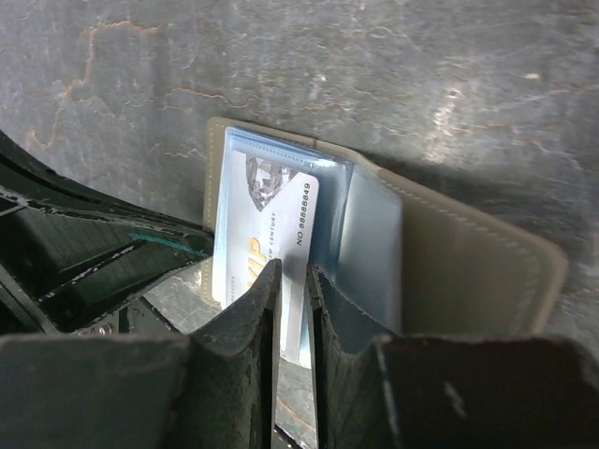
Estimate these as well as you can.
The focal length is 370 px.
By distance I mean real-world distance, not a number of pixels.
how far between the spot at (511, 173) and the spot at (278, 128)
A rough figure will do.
9 centimetres
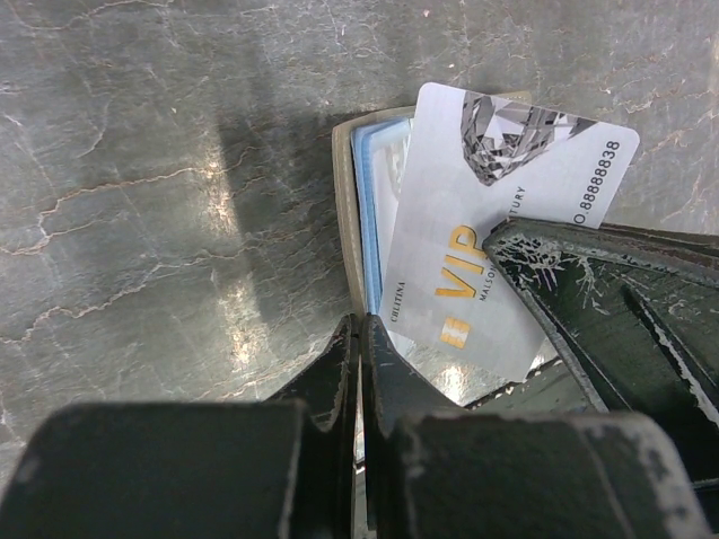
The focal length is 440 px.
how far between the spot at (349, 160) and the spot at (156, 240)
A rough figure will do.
7 centimetres
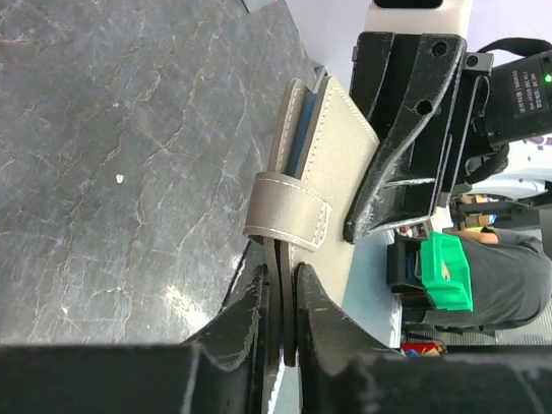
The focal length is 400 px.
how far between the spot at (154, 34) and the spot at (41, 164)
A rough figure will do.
17 centimetres
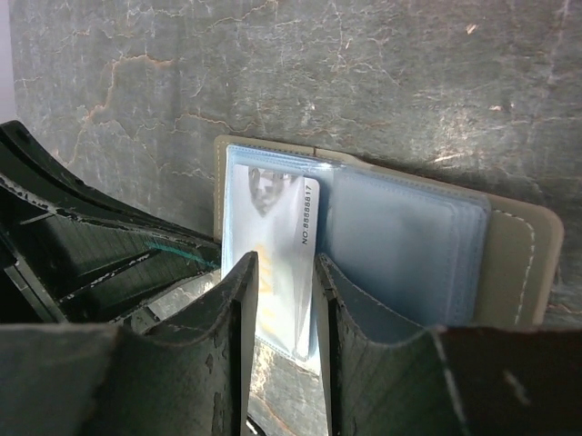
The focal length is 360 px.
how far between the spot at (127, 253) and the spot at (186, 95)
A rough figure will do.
10 centimetres
